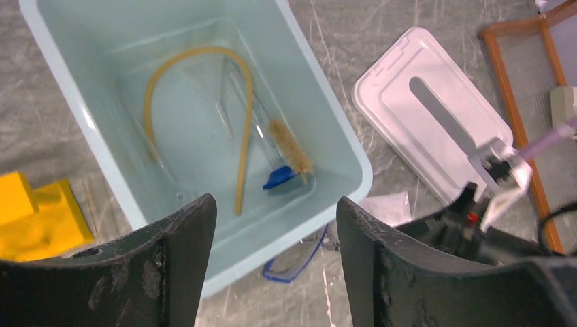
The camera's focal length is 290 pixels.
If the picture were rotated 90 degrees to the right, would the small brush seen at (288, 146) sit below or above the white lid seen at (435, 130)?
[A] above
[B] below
[A] above

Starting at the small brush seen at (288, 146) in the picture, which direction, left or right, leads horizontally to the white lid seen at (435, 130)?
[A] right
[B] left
[A] right

